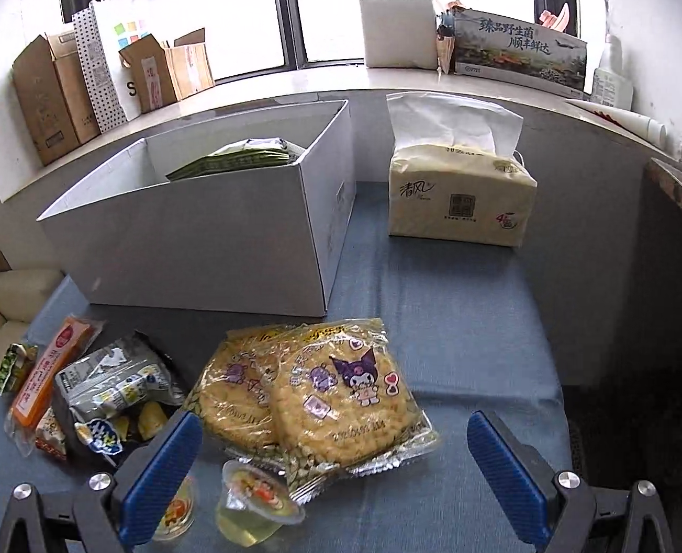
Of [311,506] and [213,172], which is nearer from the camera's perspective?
[311,506]

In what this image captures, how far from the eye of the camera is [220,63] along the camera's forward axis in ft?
2.620

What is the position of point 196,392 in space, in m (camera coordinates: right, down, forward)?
(-0.089, 0.069, 0.173)

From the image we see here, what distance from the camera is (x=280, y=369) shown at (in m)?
0.168

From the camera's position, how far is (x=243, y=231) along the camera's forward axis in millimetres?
197

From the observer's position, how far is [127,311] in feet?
0.882

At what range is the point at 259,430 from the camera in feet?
0.516

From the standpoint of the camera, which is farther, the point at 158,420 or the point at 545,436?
the point at 158,420

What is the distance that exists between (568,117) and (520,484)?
425 millimetres

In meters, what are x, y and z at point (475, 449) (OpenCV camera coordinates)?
(0.049, 0.060, 0.095)

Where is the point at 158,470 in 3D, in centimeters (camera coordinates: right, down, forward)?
(-5.1, 5.2, 6.7)

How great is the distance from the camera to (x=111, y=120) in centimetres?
61.7

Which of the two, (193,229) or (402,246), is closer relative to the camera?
(193,229)

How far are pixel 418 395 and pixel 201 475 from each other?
5.66 inches

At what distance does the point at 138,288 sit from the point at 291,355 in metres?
0.177

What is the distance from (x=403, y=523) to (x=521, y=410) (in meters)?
0.102

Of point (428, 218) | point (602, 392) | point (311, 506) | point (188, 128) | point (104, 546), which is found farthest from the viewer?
point (602, 392)

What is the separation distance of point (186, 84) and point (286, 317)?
0.782 meters

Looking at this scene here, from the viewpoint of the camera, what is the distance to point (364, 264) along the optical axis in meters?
0.285

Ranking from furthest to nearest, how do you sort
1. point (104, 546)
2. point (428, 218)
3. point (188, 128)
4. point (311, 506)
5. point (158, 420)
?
point (188, 128) > point (428, 218) > point (158, 420) > point (311, 506) > point (104, 546)

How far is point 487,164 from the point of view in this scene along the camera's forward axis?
258mm

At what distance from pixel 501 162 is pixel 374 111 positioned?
0.168 metres

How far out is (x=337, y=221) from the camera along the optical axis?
0.913ft
